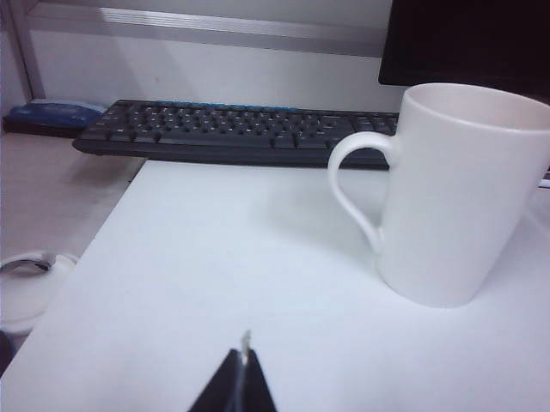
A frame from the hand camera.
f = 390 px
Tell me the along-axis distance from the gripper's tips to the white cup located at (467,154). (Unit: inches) 4.7 inches
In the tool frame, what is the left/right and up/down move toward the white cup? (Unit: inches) 3.9 inches to the right, 0.3 inches up
